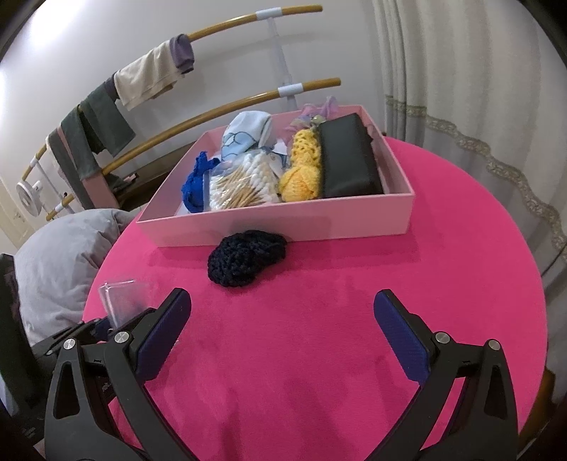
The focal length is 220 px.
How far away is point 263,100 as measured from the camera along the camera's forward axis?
1.008 meters

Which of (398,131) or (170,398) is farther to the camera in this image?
(398,131)

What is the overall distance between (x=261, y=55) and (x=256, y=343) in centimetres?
151.3

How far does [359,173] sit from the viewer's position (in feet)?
0.618

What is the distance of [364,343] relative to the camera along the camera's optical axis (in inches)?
5.14

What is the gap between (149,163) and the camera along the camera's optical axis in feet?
4.509

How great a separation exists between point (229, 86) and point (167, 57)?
1.724 feet

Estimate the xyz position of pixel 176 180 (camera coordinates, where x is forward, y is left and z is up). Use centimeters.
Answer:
(29.3, 15.5, 7.2)

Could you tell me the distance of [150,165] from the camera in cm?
134.8

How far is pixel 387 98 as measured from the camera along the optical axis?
4.084ft

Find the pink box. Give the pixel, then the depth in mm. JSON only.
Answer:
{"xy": [319, 220], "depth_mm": 182}

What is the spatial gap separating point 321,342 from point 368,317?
0.128ft

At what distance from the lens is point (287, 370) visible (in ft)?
0.426

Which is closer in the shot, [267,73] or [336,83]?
[336,83]

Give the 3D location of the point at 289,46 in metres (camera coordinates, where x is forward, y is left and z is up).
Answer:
(1.048, -0.053, 1.177)

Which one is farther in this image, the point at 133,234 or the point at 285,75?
the point at 285,75

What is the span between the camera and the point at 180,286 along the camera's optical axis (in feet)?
0.658

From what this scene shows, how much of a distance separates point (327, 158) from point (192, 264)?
0.183m
